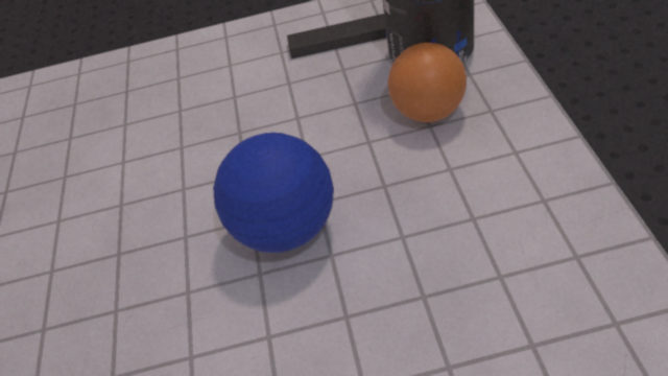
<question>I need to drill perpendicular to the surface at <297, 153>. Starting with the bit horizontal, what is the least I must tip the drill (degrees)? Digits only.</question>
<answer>54</answer>
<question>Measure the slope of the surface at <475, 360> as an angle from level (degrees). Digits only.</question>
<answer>0</answer>
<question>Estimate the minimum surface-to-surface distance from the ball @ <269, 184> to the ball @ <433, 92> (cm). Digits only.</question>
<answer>6.1</answer>
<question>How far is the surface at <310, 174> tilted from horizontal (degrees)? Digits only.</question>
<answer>52</answer>
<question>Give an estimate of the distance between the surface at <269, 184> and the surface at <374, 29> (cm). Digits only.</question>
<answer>18.4</answer>
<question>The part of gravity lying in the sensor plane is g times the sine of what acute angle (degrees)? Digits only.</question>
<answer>44</answer>
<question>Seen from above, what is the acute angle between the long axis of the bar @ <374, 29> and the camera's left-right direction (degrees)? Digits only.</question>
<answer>9</answer>
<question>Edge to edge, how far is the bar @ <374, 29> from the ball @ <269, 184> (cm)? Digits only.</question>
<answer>11.9</answer>
